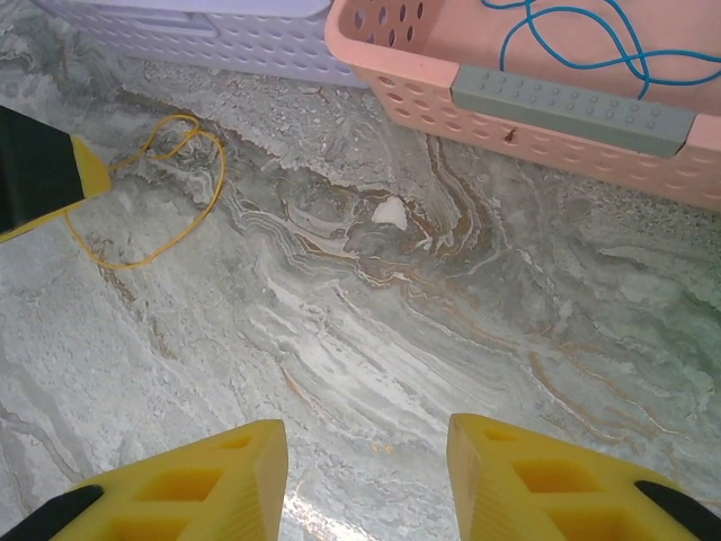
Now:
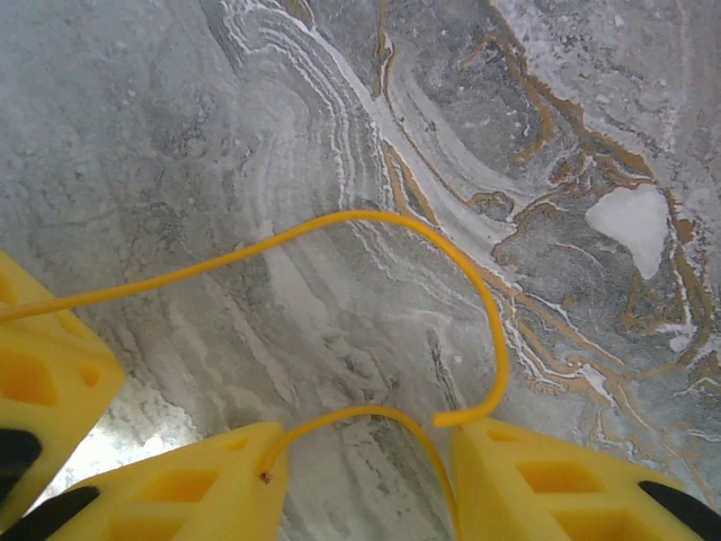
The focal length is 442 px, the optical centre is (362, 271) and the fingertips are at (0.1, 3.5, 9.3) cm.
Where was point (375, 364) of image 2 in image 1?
[319, 307]
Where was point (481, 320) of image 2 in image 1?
[349, 274]
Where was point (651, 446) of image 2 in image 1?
[433, 290]
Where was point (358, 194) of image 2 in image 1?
[293, 254]
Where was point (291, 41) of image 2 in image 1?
[256, 218]
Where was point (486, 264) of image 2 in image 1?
[343, 255]
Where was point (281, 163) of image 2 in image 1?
[266, 257]
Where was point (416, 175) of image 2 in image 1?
[308, 238]
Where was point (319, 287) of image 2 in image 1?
[292, 290]
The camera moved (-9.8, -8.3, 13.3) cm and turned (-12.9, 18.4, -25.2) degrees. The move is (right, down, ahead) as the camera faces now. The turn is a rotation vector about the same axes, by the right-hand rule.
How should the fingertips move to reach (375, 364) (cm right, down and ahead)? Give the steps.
Match in image 1: (319, 307)
Lens distortion: small
Without the rotation = (319, 307) rotated by (12.9, -18.4, 25.2) degrees = (179, 151)
Shift in y = 151 - 364 = -213 px
Pixels from centre = 151 - 271 = -120 px
Depth = (focal length * move down - pixels from centre * move ahead) / shift = (442 * (-8.3) - (-120) * 13.3) / (-213) = (-3668.6 - (-1596)) / (-213) = -2072.6 / (-213) = 9.7 cm
Right of the camera = (x - centre x) * depth / focal length = (375 - 362) * 9.7 / 442 = 0.3 cm
Down from the camera = (y - centre y) * depth / focal length = (364 - 271) * 9.7 / 442 = 2.0 cm
From the fingertips = (right, down, depth) - fingertips = (0.3, 2.0, 9.7) - (0.1, 3.5, 9.3) = (0.2, -1.5, 0.4) cm
Would closing now pinch that exact spot? maybe
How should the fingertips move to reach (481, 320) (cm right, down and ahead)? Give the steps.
Match in image 1: (349, 274)
Lens distortion: small
Without the rotation = (349, 274) rotated by (12.9, -18.4, 25.2) degrees = (225, 133)
Shift in x = 225 - 481 = -256 px
Pixels from centre = 225 - 362 = -137 px
Depth = (focal length * move right - pixels from centre * move ahead) / shift = (442 * (-9.8) - (-137) * 13.3) / (-256) = (-4331.6 - (-1822.1)) / (-256) = -2509.5 / (-256) = 9.8 cm
Right of the camera = (x - centre x) * depth / focal length = (481 - 362) * 9.8 / 442 = 2.6 cm
Down from the camera = (y - centre y) * depth / focal length = (320 - 271) * 9.8 / 442 = 1.1 cm
From the fingertips = (right, down, depth) - fingertips = (2.6, 1.1, 9.8) - (0.1, 3.5, 9.3) = (2.5, -2.4, 0.5) cm
Would closing now pinch that exact spot? no
